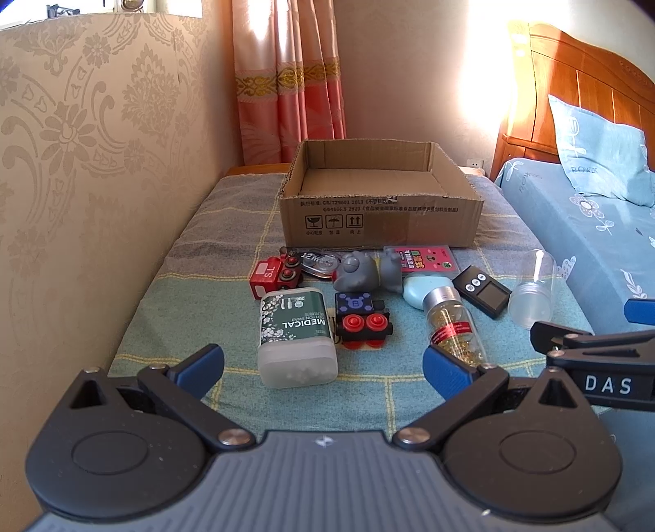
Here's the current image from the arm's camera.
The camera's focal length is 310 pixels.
Compared with the black pocket scale at column 483, row 291, is the patterned wall at column 82, row 164 closer to the camera? Format: JSON Answer: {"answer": true}
Of the cotton swab container at column 295, row 336 and the red toy car at column 274, row 275, which lies nearer to the camera? Format: JSON Answer: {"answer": "cotton swab container"}
Give me the depth of the open cardboard box at column 381, row 219. Use cm. Format: JSON Answer: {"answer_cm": 35.7}
How distant is the red toy car at column 274, row 275 from the black pocket scale at column 483, row 291 in cm? Format: JSON Answer: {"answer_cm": 23.7}
Check if the capsule bottle at column 452, row 323 is closer to camera than the surface at column 225, row 126. Format: JSON Answer: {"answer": true}
Depth of the surface at column 485, row 162 from the viewer in cm? Format: JSON Answer: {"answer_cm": 121.0}
Not the pixel distance, the real one: how far is the open cardboard box at column 381, row 219 from the capsule bottle at column 452, row 323 in cm? Format: JSON Answer: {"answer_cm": 16.3}
